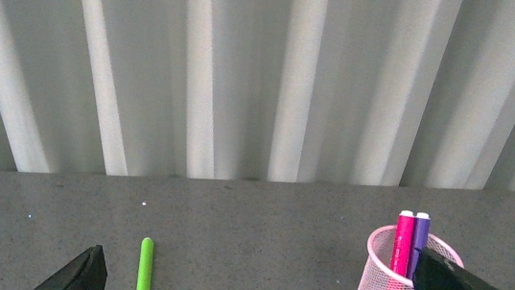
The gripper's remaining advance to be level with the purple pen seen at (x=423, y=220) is 21 cm.
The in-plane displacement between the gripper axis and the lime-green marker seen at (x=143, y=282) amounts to 10 cm left and 26 cm down.
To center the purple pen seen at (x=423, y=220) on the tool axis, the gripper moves 18 cm right and 14 cm down.
